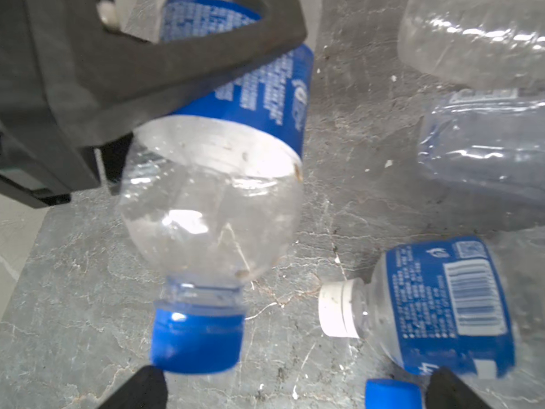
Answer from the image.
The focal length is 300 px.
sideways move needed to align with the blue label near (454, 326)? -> Right 7.0 cm
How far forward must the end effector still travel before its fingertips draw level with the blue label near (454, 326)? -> Approximately 3.3 cm
